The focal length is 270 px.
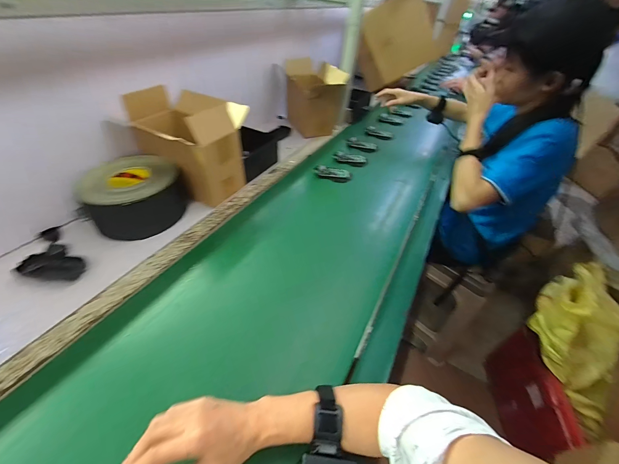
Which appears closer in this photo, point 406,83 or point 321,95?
point 321,95

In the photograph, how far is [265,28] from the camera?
3.008 ft

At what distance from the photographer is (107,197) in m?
0.536

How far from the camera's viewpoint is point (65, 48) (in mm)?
581

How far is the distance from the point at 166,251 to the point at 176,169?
0.191 meters

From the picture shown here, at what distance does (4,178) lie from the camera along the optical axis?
0.552 metres

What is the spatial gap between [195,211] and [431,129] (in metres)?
1.050

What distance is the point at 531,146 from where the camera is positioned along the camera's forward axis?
689 mm

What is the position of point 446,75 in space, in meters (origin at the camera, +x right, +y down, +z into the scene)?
(1.114, -1.274, 2.207)

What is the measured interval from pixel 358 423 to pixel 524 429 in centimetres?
124.9

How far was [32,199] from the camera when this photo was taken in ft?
1.961

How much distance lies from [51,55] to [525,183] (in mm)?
1247

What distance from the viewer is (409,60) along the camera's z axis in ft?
4.528

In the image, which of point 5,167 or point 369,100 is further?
point 369,100

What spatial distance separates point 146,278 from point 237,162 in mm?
350

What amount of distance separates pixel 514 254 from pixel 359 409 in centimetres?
114.6

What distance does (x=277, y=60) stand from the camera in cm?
100.0

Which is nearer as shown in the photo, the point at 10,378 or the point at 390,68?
the point at 10,378

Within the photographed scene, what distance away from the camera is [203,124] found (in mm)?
580

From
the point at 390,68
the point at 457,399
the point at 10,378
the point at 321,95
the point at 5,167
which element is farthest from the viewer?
the point at 390,68

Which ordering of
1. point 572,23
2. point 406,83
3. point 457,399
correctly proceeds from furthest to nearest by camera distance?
1. point 406,83
2. point 457,399
3. point 572,23

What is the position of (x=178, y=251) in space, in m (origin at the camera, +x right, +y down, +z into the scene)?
(-0.276, 0.042, 0.573)

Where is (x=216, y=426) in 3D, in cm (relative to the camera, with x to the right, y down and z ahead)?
(-10.0, 20.9, 29.2)
